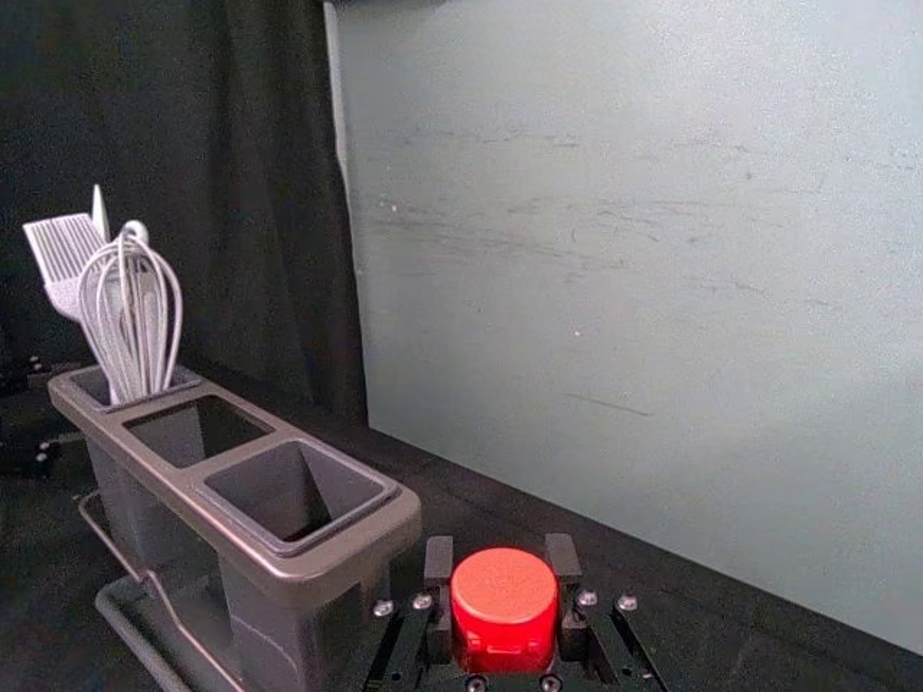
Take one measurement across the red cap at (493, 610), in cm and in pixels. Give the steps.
Real size: about 2.4 cm
Edge pixels: (450, 610), (558, 610)
Size in the image = 558 - 450 = 108 px
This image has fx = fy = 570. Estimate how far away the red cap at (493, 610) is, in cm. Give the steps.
Distance from the camera = focal length * real size / size in the image = 570 * 2.4 / 108 = 12.7 cm
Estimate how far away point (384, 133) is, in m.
0.852
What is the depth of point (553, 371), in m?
0.791
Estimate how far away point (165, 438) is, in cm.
26.5
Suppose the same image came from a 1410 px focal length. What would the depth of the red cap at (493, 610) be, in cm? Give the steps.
Distance from the camera = focal length * real size / size in the image = 1410 * 2.4 / 108 = 31.3 cm
